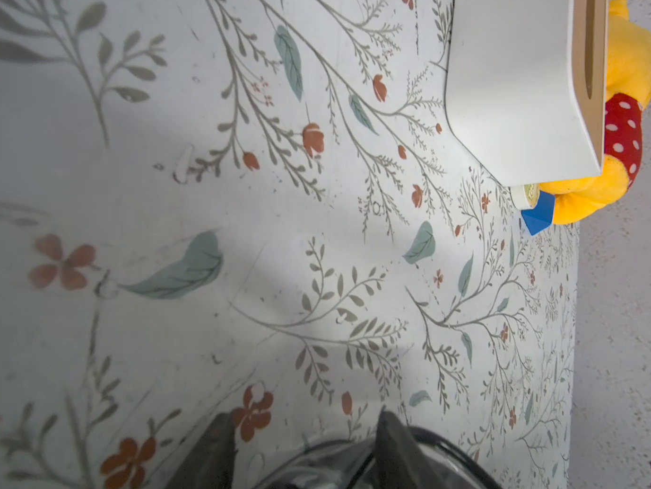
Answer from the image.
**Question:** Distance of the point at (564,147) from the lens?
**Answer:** 0.210 meters

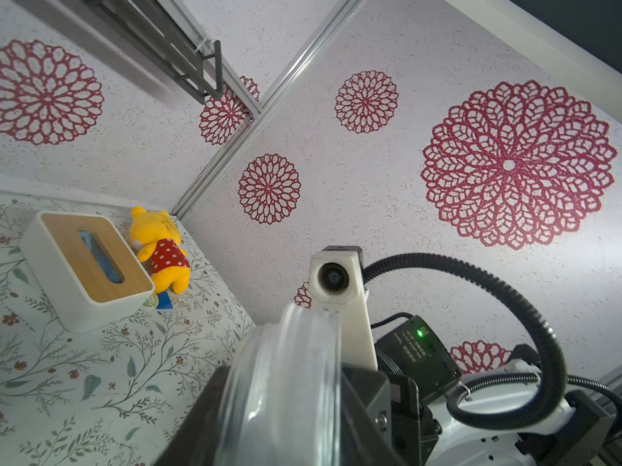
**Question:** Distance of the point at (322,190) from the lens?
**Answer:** 0.785 meters

